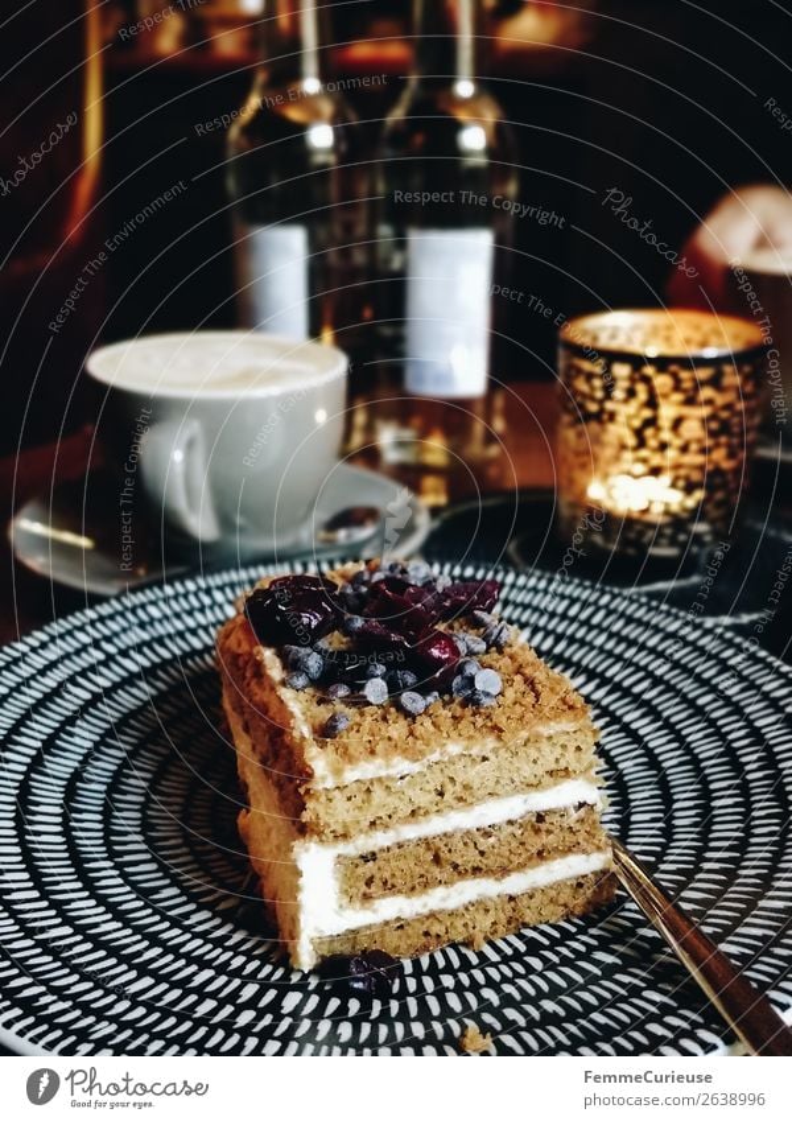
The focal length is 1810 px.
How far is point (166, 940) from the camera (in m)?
0.47
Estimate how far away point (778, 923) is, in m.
0.46
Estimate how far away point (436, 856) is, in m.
0.50
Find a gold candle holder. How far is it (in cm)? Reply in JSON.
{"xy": [655, 425], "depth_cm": 63.0}
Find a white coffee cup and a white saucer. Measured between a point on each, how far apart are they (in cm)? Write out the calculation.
White coffee cup: at (223, 432), depth ≈ 62.7 cm
White saucer: at (95, 539), depth ≈ 64.3 cm
Gap in the image plane ≈ 6.0 cm
Depth gap = 64.3 - 62.7 = 1.6 cm
Total distance = √(gap in the image plane² + depth gap²) = √(6.0² + 1.6²) = 6.2 cm
